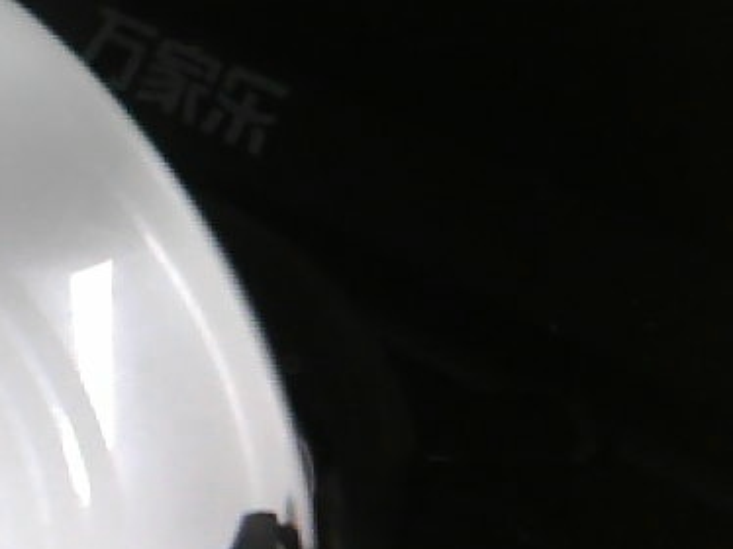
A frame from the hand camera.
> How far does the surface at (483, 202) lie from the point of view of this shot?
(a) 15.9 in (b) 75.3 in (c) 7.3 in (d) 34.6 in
c
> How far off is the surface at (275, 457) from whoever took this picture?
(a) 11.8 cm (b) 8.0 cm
a
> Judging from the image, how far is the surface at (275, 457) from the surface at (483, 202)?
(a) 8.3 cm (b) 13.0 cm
a
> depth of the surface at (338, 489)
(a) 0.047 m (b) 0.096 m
b
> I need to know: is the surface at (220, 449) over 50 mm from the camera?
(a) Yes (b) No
a
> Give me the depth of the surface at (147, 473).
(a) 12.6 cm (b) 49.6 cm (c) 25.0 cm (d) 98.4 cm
a
